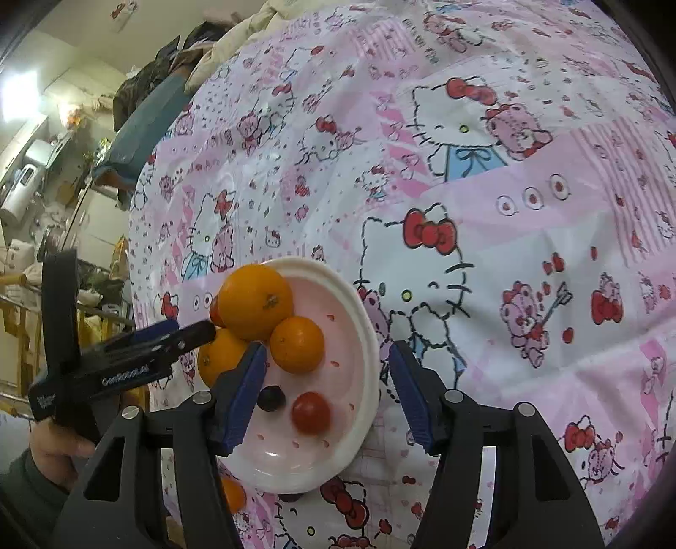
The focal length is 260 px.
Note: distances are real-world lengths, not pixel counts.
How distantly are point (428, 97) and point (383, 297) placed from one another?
0.205 metres

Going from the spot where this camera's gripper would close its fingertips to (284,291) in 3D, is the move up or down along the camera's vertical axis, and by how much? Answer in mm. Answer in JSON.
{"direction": "up", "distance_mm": 29}

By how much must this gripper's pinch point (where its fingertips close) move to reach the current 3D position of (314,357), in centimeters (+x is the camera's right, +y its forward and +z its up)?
(-1.0, 5.6, -1.9)

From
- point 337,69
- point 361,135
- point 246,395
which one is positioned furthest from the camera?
point 337,69

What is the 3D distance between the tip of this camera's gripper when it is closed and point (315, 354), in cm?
5.8

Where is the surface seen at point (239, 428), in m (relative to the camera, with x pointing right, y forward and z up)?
(-0.030, 0.076, -0.051)

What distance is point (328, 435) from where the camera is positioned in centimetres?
16.7

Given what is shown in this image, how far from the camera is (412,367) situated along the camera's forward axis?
3.64 inches

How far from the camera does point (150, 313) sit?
0.337m

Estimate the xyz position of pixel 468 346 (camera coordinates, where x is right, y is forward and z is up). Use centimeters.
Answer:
(8.4, 13.5, -3.8)

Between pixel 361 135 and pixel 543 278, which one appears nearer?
pixel 543 278

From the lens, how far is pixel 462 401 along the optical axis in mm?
70

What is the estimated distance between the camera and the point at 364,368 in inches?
6.23

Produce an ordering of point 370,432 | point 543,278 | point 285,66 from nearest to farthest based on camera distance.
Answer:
1. point 543,278
2. point 370,432
3. point 285,66

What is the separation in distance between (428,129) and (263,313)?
211 millimetres

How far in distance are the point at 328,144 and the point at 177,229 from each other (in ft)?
0.862

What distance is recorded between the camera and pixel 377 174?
208mm

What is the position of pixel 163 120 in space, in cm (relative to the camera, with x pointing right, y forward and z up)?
(-39.8, 44.9, 38.9)

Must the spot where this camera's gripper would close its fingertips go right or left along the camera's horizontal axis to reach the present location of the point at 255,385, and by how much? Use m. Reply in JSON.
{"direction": "left", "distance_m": 0.031}

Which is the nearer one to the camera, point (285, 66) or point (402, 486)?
point (402, 486)

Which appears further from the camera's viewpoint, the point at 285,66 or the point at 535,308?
the point at 285,66

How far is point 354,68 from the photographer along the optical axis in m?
0.235

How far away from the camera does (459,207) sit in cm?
15.8

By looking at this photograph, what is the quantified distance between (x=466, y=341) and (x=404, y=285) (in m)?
0.054

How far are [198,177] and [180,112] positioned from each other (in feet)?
1.202

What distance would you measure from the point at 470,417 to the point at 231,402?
0.251ft

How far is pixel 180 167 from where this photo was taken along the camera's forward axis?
0.407 metres
